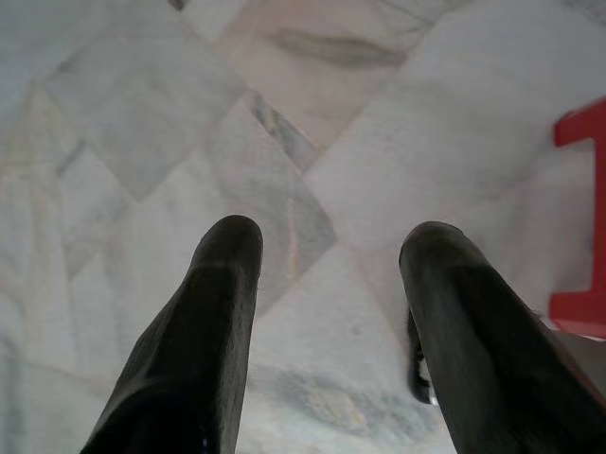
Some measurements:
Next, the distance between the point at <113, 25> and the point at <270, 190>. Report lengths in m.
Roughly 0.557 m.
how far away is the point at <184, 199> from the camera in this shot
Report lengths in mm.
Roughly 759 mm.
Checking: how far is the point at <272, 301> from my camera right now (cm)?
Roughly 68.1 cm.
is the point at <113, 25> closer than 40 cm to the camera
No.
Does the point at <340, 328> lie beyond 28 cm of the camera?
Yes.
